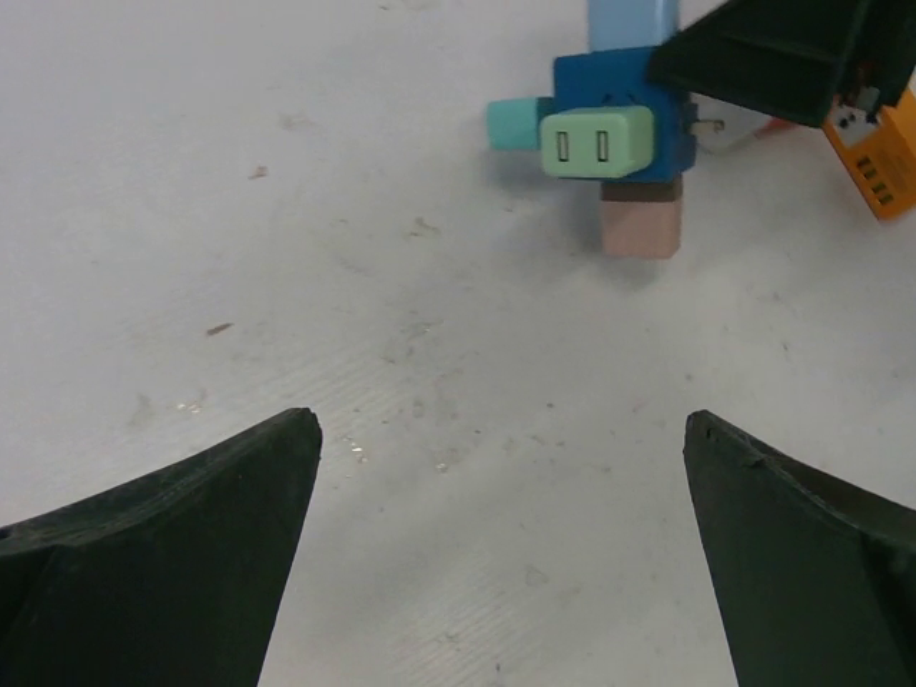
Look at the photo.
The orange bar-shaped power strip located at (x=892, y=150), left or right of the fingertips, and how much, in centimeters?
26.2 centimeters right
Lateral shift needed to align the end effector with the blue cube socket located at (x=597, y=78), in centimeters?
3.9 centimeters right
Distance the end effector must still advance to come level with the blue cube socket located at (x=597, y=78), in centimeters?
Approximately 20.2 centimeters
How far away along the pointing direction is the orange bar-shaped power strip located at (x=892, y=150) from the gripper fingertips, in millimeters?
Approximately 302 millimeters
